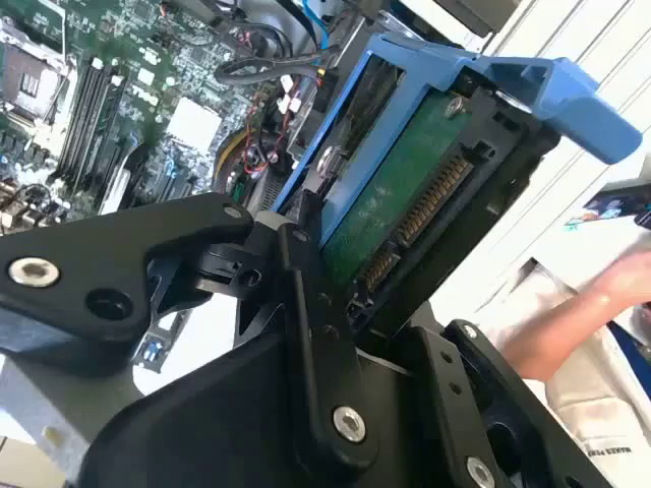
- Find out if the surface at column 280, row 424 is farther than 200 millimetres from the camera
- no
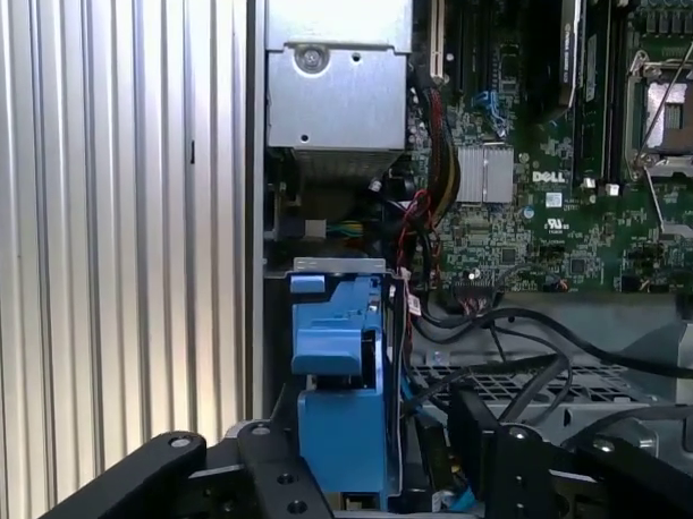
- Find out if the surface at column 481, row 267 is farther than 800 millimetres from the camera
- no
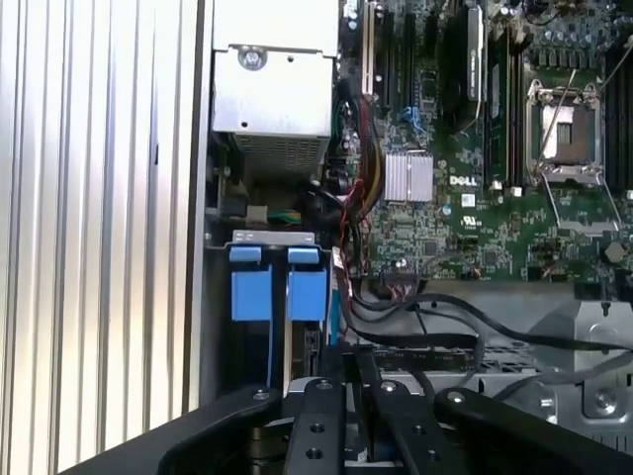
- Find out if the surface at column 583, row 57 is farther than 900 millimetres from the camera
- no
